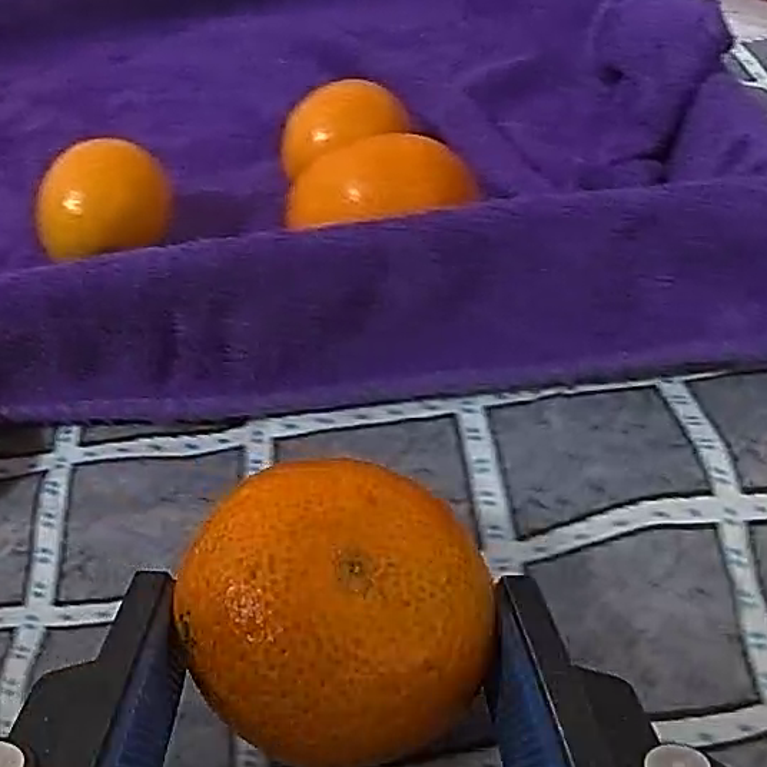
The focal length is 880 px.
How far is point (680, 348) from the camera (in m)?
0.166
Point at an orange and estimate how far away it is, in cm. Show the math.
Location: (329, 590)
Opposite edges: (203, 526), (469, 703)
Apparent span = sqrt((469 - 203)^2 + (703 - 526)^2) = 320 px
Actual span ≈ 4.0 cm
Depth = focal length * actual span / apparent span = 880 * 4.0 / 320 = 11.0 cm
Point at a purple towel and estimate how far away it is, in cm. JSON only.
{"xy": [647, 222], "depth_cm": 15.5}
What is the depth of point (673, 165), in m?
0.204
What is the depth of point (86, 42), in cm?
31.5
